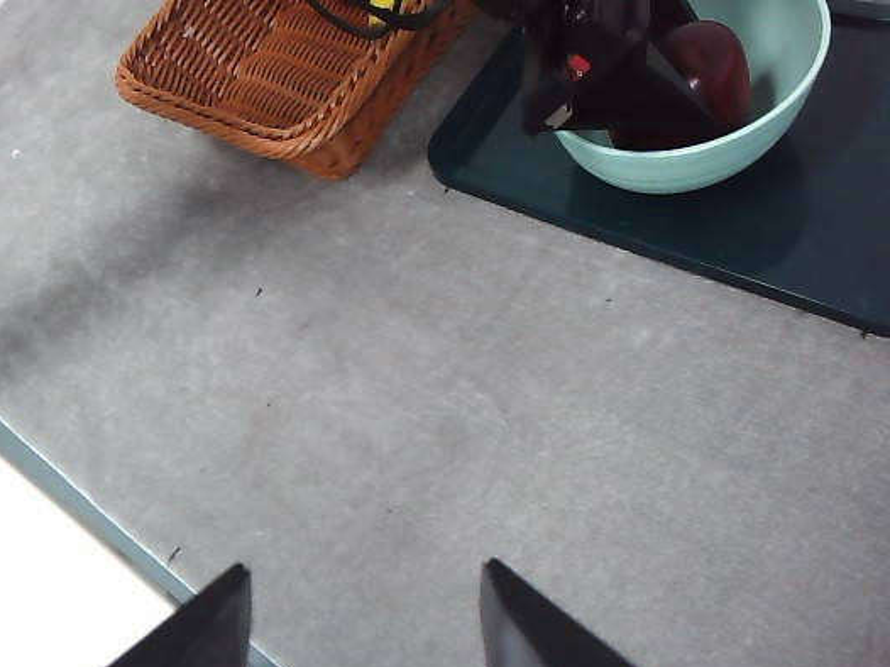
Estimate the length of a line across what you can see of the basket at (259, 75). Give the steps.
True size ~ 18.4 cm
Opposite edges: (117, 89), (412, 89)
Apparent size = 412 - 117 = 295 px
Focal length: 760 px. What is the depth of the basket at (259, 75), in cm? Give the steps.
Depth = focal length * true size / apparent size = 760 * 18.4 / 295 = 47.4 cm
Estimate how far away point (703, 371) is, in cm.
33.0
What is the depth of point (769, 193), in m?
0.35
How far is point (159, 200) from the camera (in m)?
0.52
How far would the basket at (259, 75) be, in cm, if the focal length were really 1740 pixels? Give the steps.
Depth = focal length * true size / apparent size = 1740 * 18.4 / 295 = 108.5 cm
